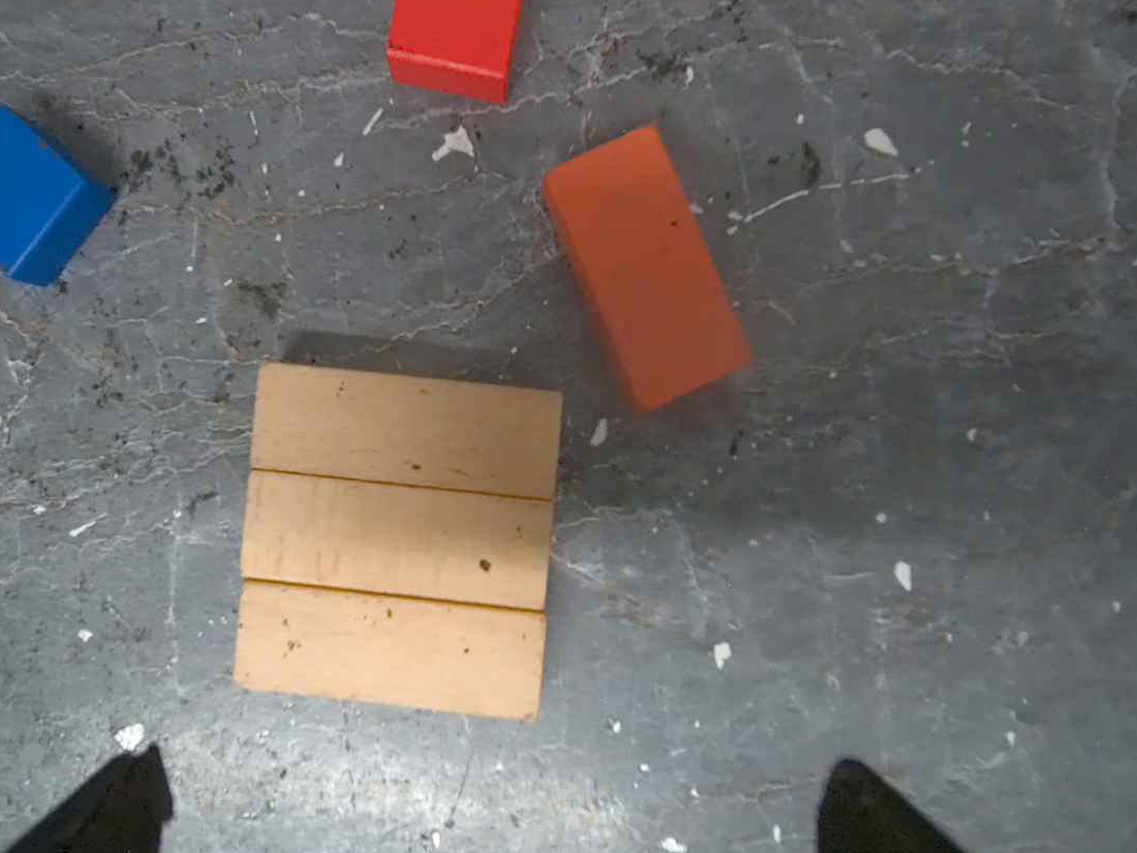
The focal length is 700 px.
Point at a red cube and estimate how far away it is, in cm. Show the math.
Location: (459, 1)
Edges: (395, 7), (517, 30)
Size in the image = √((517 − 395)² + (30 − 7)²) = 124 px
True size ≈ 3.0 cm
Depth = focal length × true size / size in the image = 700 × 3.0 / 124 = 16.9 cm
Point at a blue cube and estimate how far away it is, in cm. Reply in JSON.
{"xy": [20, 201], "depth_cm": 17.3}
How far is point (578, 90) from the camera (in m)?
0.19
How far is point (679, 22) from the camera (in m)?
0.18
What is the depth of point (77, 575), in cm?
18.6
